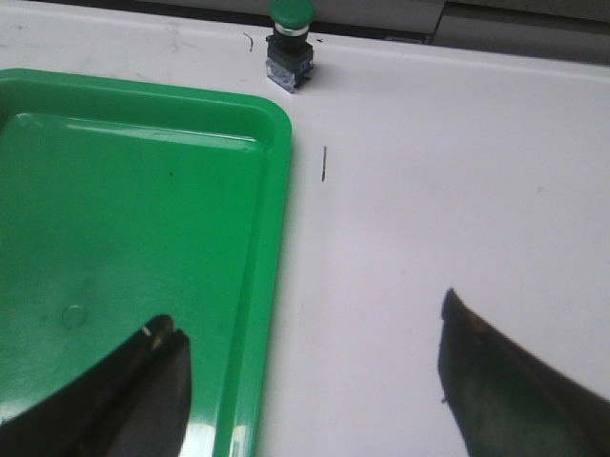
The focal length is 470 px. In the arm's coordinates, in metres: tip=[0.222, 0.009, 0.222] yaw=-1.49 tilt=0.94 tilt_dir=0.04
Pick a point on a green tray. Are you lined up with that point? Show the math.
Green tray: pixel (143, 190)
Going straight down, the gripper lands at: (297, 453)
Error right in the image ≈ -0.121 m
Error up in the image ≈ 0.185 m
Image right, in the arm's axes = (cos(yaw), sin(yaw)) = (cos(-1.49), sin(-1.49)) = (0.081, -0.997)
Image up, in the arm's axes = (-sin(yaw), cos(yaw)) = (0.997, 0.081)
Move = error right × image right + error up × image up = -0.121 × (0.081, -0.997) + 0.185 × (0.997, 0.081) = (0.175, 0.136) m
Target = tip + move = (0.222, 0.009) + (0.175, 0.136) = (0.397, 0.145) m
Distance to move = √(0.175² + 0.136²) = 0.222 m
Lined up (within 0.02 m)? 0.222 ≥ 0.02, so no
